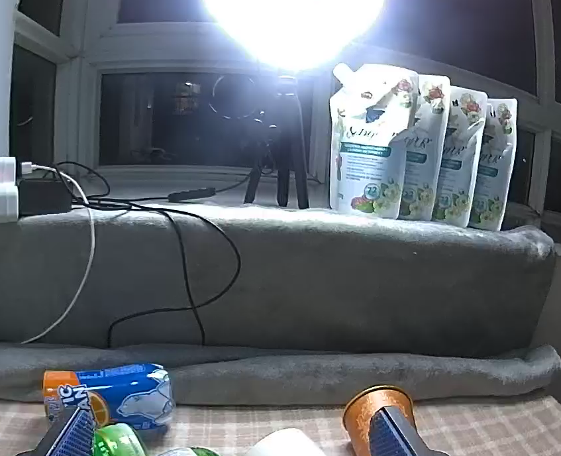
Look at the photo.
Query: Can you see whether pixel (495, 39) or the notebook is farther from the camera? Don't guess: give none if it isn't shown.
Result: none
Query: How far is pixel (498, 54) from where the picture was taken?
Result: I'd say 49.7 in.
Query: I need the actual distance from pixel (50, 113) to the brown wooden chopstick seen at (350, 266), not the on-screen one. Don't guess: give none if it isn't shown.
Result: none
Query: Depth to the blue-orange can, please. Don't guess: give none if it isn't shown.
Result: Around 12.5 in.
Query: Looking at this photo, what's the depth of pixel (71, 57)?
Result: The depth is 38.8 in.
